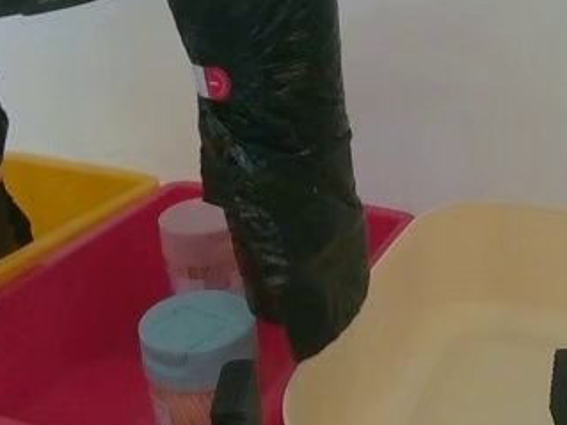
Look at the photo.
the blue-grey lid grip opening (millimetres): 47
